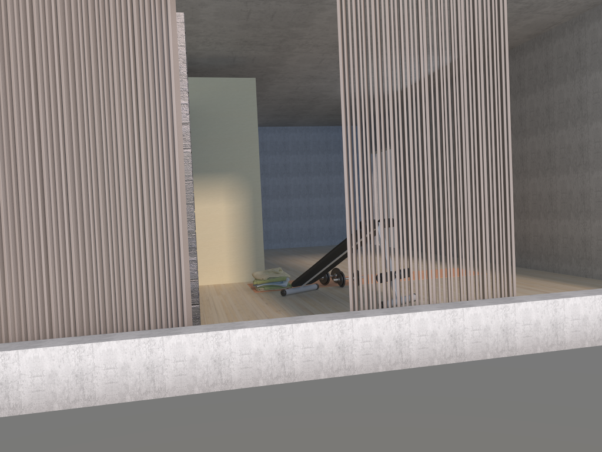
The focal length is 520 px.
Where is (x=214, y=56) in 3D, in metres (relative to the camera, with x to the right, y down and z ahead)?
(-1.05, -2.05, 6.34)

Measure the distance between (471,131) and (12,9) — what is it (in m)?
2.62

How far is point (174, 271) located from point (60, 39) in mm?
1333

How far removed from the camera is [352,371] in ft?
9.34

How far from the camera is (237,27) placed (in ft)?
17.7

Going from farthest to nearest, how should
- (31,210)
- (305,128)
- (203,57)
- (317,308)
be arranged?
(305,128) → (203,57) → (317,308) → (31,210)

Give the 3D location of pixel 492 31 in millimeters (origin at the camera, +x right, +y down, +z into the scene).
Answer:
(1188, -1203, 3227)

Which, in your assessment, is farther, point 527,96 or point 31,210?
point 527,96

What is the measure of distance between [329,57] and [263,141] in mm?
5331

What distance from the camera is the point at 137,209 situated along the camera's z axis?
2.80 metres

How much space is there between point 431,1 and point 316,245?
767 centimetres

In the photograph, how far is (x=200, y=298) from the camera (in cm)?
539

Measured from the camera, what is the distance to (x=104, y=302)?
278 cm

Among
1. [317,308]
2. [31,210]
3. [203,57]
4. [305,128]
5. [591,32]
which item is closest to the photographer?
[31,210]

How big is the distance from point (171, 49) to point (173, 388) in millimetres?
1781

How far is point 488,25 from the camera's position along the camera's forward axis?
3.22m

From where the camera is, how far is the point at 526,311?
3.08 metres

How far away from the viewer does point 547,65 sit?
597cm

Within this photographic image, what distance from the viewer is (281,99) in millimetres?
8922

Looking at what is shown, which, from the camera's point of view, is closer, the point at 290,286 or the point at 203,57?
the point at 290,286

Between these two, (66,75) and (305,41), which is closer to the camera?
(66,75)

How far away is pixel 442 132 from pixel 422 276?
3.33m

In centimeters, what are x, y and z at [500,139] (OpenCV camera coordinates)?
(124, -54, 325)
